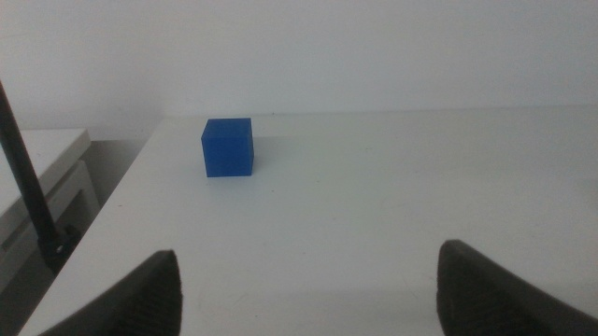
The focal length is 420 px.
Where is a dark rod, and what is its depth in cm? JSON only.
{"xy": [27, 187], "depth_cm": 44.4}
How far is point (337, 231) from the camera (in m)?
0.401
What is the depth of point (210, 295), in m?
0.337
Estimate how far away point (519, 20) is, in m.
0.583
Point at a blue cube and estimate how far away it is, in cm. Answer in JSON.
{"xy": [228, 147], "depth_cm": 47.2}
